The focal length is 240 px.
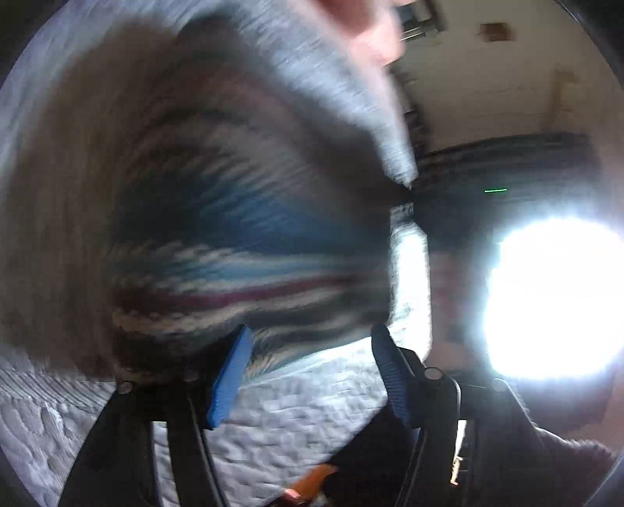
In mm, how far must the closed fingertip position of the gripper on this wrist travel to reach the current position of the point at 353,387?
191

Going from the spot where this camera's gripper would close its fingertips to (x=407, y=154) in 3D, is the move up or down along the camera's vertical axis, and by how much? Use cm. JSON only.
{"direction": "up", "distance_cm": 43.5}

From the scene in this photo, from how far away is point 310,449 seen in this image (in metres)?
0.189

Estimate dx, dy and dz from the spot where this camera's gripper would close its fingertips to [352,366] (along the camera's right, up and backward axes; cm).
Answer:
(5.1, -9.1, -14.7)

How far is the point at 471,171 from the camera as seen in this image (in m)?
2.007

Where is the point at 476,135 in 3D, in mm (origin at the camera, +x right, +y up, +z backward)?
(1827, 1445, -1897)

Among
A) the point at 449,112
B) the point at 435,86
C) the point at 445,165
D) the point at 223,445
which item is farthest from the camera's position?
the point at 445,165

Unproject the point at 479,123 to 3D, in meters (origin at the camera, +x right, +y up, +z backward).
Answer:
(1.780, 1.510, -1.743)

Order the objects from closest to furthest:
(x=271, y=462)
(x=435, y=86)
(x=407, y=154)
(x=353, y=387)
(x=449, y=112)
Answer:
(x=271, y=462)
(x=353, y=387)
(x=407, y=154)
(x=435, y=86)
(x=449, y=112)

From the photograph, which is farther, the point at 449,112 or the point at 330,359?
the point at 449,112

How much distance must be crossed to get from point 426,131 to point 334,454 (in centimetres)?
259.3

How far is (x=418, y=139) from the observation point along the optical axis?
2008 millimetres

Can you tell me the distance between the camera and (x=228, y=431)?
5.16 inches

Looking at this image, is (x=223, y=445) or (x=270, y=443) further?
(x=270, y=443)

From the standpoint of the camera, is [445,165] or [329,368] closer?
[329,368]

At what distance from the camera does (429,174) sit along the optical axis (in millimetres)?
2314

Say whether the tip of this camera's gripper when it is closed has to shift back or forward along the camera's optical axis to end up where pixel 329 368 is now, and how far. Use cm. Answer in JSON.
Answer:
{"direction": "forward", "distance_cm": 10.8}

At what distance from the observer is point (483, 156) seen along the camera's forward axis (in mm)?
1904

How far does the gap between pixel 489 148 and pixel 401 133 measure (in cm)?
209.3

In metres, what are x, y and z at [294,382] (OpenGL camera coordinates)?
(-0.016, -0.104, -0.194)

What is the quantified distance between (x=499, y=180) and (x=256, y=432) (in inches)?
109.66

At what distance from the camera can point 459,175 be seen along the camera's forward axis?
2098 millimetres

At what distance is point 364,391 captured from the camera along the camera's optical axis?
289 millimetres

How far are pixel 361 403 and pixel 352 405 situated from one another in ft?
0.081

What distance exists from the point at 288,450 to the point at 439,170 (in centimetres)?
279.8

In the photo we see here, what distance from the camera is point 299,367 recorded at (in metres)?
0.201

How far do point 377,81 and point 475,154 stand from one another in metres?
2.113
